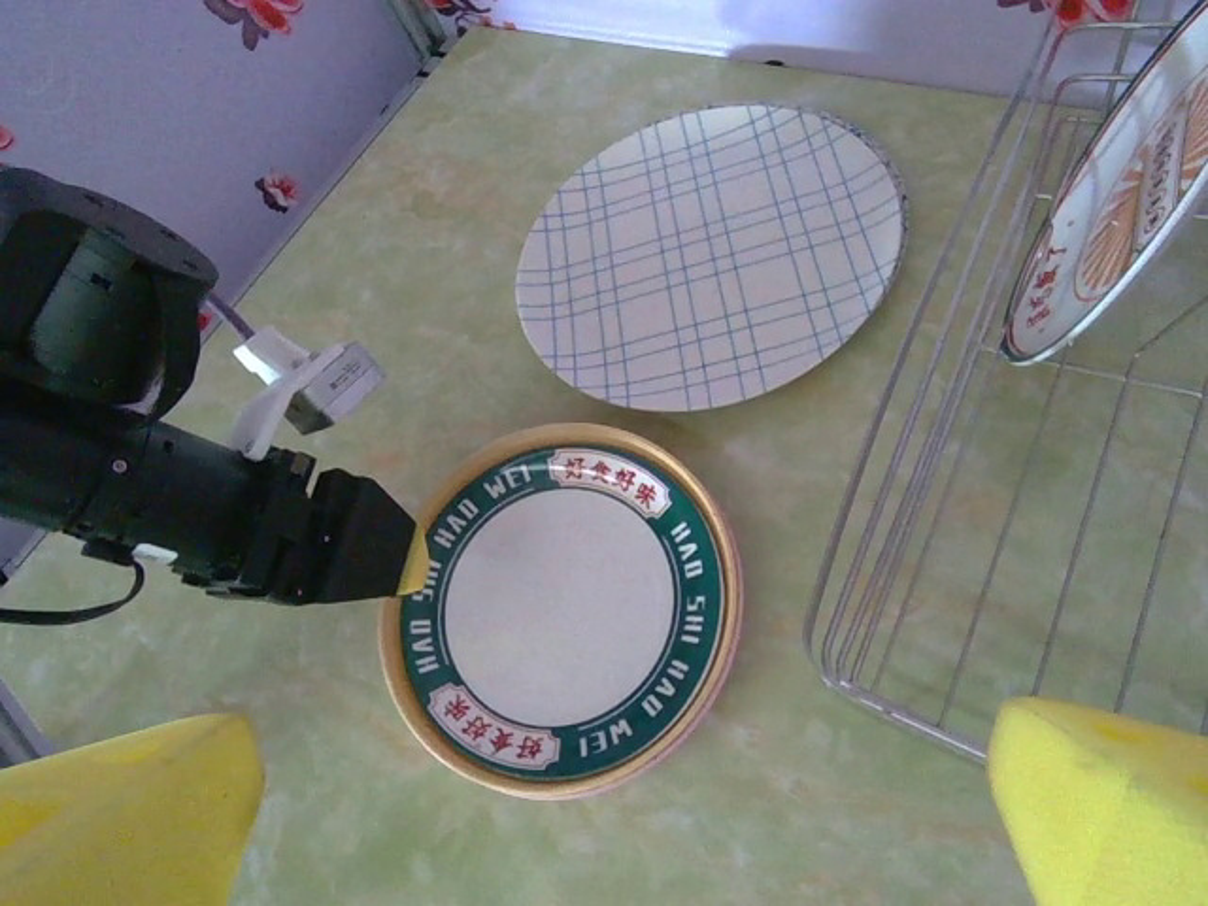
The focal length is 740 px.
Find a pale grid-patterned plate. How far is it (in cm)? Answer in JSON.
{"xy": [712, 255], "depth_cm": 48.3}
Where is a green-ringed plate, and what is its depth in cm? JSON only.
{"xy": [561, 610], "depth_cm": 40.5}
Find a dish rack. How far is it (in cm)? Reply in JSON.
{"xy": [844, 561], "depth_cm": 38.7}
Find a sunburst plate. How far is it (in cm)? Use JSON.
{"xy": [1114, 208], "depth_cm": 34.8}
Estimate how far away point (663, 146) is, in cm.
54.1
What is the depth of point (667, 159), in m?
0.54
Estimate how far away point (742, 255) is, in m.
0.47
